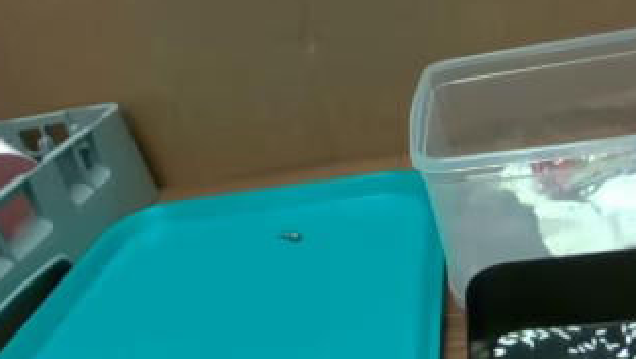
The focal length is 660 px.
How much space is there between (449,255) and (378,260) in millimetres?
95

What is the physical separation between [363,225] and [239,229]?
4.52 inches

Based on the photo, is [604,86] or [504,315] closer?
[504,315]

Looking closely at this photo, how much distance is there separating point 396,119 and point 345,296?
238 millimetres

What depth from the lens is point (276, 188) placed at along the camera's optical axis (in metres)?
0.589

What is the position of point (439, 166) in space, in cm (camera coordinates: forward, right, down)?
(34.8, 6.4, -0.7)

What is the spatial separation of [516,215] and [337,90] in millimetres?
300

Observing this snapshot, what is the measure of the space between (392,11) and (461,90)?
0.125m

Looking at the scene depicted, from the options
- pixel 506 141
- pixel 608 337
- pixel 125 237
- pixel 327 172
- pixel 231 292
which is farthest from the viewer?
pixel 327 172

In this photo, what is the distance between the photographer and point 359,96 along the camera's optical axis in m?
0.627

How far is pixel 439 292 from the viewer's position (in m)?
0.404

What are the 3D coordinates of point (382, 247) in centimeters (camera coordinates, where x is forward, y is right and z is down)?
(48.7, 4.7, 5.0)

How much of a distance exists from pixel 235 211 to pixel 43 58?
26.6cm

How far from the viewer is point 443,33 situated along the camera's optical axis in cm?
58.3

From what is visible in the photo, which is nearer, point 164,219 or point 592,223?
point 592,223

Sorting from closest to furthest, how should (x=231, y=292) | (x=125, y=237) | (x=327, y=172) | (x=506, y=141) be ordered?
(x=231, y=292) < (x=506, y=141) < (x=125, y=237) < (x=327, y=172)

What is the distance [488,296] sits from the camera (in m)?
0.365

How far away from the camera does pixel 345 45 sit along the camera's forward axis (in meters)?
0.606

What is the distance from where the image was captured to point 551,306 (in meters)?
0.365

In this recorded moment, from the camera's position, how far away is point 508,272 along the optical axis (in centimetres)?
36.0

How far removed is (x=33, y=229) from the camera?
52.3 centimetres

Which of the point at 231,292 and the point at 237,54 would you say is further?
the point at 237,54

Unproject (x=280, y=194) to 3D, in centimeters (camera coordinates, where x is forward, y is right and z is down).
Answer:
(58.6, -3.3, 1.4)
